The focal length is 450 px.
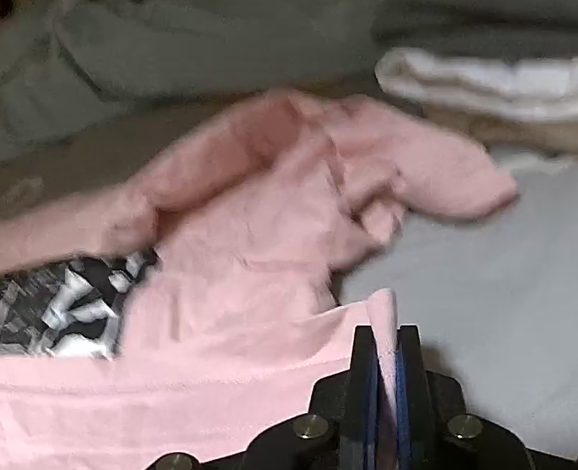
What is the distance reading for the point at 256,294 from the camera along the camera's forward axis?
188mm

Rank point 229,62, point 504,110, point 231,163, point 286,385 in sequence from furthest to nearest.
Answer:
1. point 229,62
2. point 231,163
3. point 504,110
4. point 286,385

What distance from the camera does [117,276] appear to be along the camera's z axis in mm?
245

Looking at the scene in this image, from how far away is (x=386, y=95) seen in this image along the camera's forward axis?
347 mm

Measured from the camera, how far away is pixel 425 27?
229 millimetres

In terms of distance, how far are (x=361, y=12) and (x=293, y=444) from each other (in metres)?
0.415

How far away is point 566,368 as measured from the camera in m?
0.130

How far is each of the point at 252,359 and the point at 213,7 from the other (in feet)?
1.316

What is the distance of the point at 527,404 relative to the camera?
128mm

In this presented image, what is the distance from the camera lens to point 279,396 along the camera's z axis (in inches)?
5.93

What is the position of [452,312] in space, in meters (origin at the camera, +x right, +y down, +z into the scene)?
(0.065, 0.032, 0.168)

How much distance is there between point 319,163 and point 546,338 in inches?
5.58

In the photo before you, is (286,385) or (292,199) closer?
(286,385)

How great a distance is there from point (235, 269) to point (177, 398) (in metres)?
0.067

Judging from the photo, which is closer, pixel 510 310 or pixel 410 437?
pixel 410 437

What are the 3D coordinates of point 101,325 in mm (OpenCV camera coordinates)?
(-101, 47, 217)

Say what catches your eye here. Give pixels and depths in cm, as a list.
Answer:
- T-shirt [96,430]: 16.9 cm

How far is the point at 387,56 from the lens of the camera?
9.97 inches
